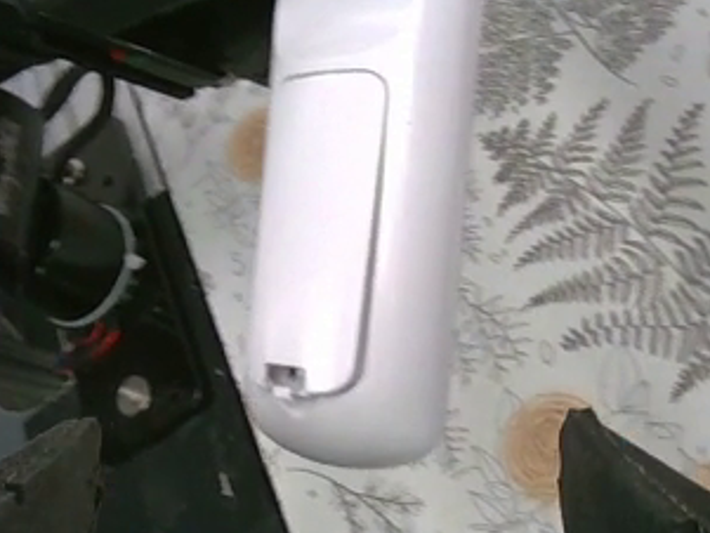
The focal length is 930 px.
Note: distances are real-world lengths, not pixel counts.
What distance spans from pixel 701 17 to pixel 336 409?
267 mm

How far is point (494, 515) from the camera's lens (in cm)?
33.7

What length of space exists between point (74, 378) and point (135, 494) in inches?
2.99

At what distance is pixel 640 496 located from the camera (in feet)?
0.36

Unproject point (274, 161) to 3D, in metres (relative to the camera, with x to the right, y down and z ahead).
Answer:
(-0.016, -0.021, 0.185)

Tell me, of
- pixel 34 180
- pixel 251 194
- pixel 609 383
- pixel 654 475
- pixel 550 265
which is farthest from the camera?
pixel 251 194

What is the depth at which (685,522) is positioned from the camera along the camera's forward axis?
0.10m

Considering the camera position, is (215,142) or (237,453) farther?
(215,142)

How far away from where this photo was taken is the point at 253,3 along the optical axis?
218mm

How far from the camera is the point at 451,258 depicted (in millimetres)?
176

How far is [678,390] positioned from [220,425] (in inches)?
7.89

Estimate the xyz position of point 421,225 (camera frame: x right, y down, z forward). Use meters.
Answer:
(0.012, -0.007, 0.171)

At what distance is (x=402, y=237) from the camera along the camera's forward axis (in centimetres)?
17.0

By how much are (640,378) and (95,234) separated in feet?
0.84

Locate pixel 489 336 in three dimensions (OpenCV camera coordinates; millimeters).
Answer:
(52, 28, 363)

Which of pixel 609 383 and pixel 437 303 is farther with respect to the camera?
pixel 609 383

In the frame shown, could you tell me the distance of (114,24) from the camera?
197 millimetres

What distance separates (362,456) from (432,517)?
0.18m

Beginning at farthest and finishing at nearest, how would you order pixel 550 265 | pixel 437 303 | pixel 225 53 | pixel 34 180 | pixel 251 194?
pixel 251 194, pixel 34 180, pixel 550 265, pixel 225 53, pixel 437 303

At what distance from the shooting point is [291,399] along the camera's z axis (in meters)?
0.18

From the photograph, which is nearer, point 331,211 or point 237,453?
point 331,211

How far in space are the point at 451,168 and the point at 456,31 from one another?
2.5 centimetres

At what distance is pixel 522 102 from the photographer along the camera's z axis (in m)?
0.39
